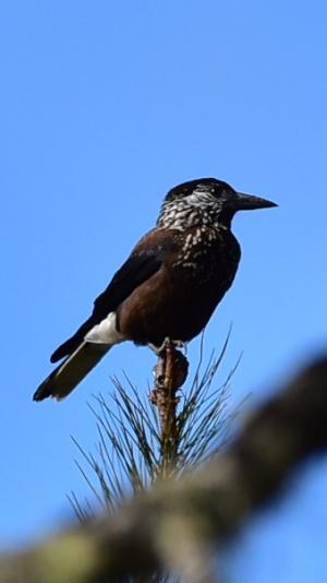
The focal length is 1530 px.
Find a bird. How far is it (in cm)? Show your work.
Location: (161, 281)
Edge pixels: (41, 399), (242, 193)
Size in pixels = √((242 - 41)² + (399 - 193)²) = 288 px
Real size ≈ 29.5 cm
Depth = focal length · real size / size in pixels = 1530 · 29.5 / 288 = 156.7 cm
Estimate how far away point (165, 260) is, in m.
1.55
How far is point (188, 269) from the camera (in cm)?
154.1
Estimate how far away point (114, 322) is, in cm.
158.6
